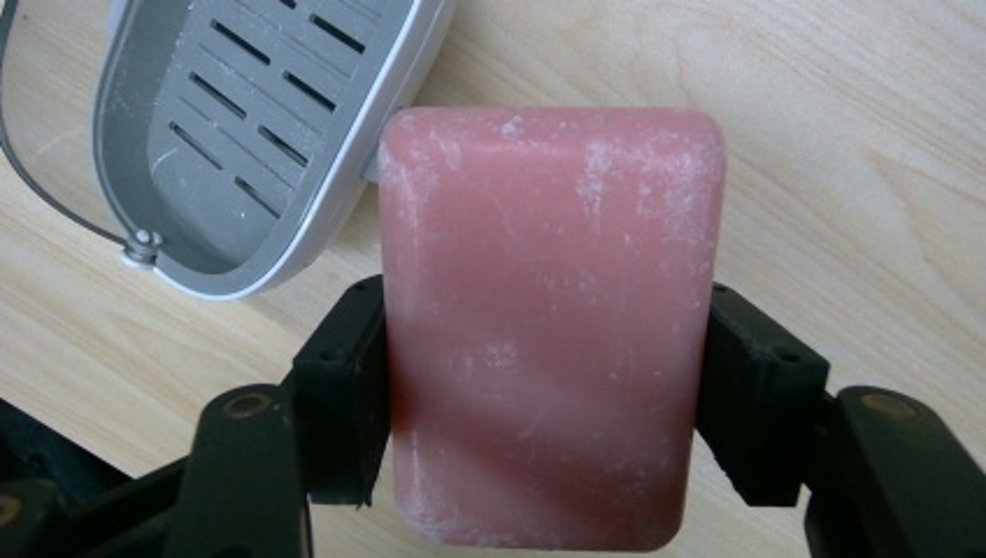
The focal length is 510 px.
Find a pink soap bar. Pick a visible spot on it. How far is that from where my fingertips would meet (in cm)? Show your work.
Where the fingertips would meet: pixel (532, 308), depth ≈ 11.2 cm
Pink soap bar: pixel (552, 205), depth ≈ 7.2 cm
Forward = object depth - fingertip depth = 7.2 - 11.2 = -4.0 cm
Right of the fingertips ≈ 0.0 cm
Down from the fingertips ≈ -1.7 cm
Distance = √(forward² + right² + down²) = √((-4.0)² + 0.0² + (-1.7)²) = 4.3 cm
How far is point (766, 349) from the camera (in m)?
0.07
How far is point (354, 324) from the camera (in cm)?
8.1
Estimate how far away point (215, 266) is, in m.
0.14
